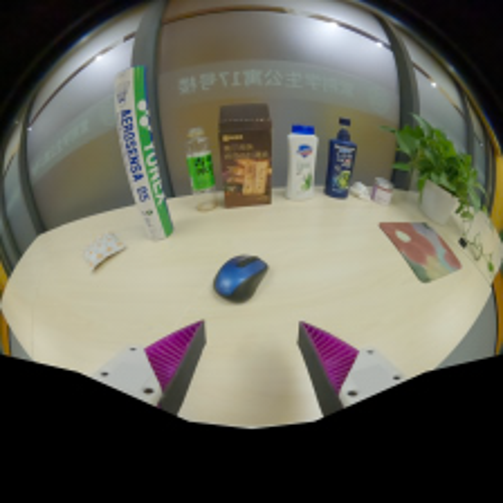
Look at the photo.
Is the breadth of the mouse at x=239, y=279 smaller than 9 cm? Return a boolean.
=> True
